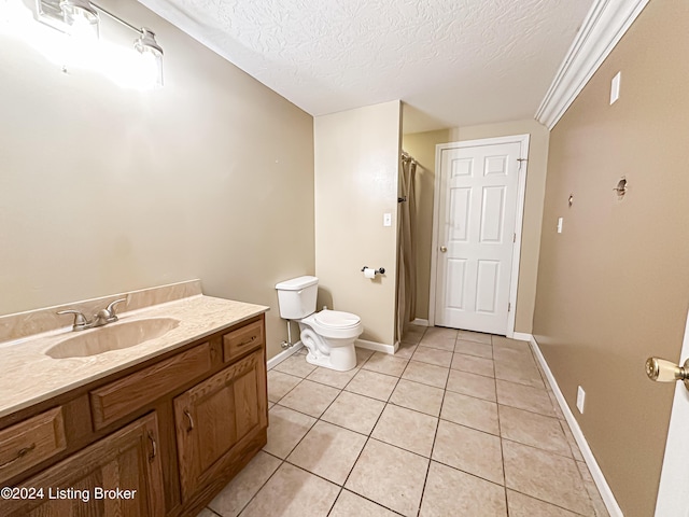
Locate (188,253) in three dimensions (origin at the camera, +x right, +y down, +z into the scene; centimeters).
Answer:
(-92, -3, 158)

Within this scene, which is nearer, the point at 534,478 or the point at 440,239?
the point at 534,478

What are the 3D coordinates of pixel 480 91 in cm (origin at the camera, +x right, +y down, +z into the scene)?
(105, -129, 206)

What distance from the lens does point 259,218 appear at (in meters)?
2.06

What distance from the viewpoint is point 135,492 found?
0.86 metres

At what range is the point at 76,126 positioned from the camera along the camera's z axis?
1.12 m

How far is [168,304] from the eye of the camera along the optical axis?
144cm

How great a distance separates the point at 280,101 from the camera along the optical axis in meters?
2.19

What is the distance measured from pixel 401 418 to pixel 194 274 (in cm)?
156

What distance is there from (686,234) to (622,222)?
16.0 inches

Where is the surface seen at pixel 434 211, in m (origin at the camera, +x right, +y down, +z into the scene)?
(1.03, -0.54, 3.06)

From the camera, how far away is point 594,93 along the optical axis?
1539 millimetres

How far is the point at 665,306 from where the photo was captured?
893mm

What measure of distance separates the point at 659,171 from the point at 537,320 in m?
1.97

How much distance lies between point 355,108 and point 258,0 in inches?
50.0

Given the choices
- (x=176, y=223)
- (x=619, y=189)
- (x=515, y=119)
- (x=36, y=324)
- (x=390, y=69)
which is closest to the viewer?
(x=36, y=324)

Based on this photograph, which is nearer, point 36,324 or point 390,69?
point 36,324

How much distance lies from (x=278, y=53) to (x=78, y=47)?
3.18ft

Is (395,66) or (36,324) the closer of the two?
(36,324)

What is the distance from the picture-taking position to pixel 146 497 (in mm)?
893

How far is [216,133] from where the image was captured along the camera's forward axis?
1.71 m

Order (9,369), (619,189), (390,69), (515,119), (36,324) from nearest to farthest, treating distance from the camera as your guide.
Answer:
1. (9,369)
2. (36,324)
3. (619,189)
4. (390,69)
5. (515,119)

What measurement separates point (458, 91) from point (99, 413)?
269 centimetres
